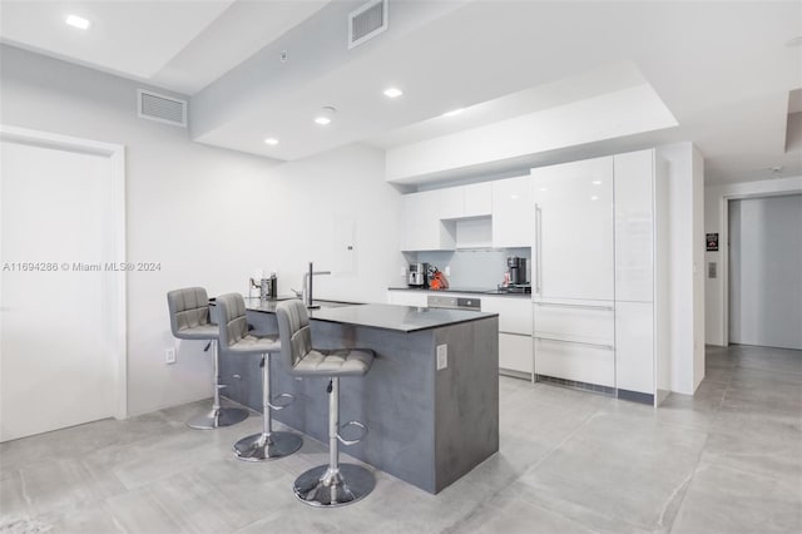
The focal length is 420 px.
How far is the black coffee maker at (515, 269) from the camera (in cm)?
490.6
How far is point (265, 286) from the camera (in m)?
4.105
